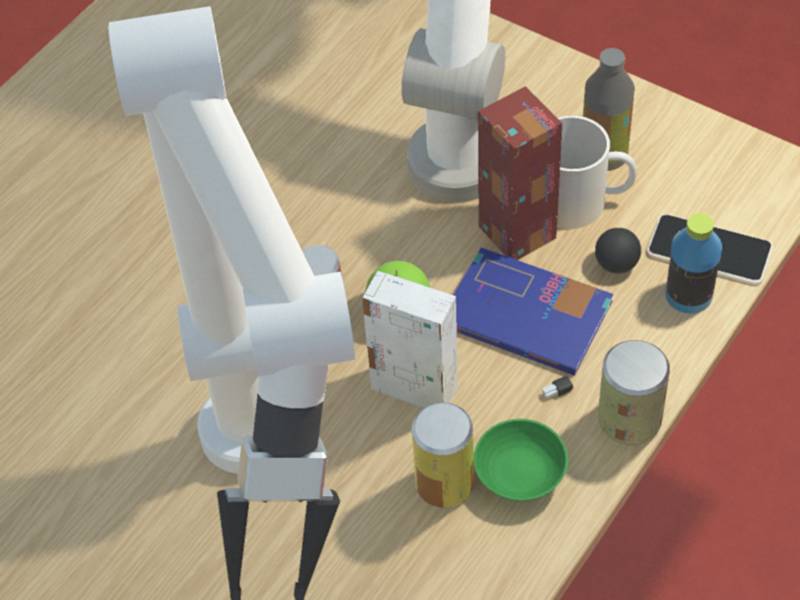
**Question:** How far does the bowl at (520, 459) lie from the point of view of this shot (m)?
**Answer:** roughly 1.90m

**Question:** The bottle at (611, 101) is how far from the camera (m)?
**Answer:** roughly 2.05m

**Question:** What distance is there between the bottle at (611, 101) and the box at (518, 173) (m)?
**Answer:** roughly 0.19m

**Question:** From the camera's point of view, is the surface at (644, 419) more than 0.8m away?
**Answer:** yes

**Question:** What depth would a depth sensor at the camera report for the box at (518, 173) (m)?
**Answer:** roughly 1.94m

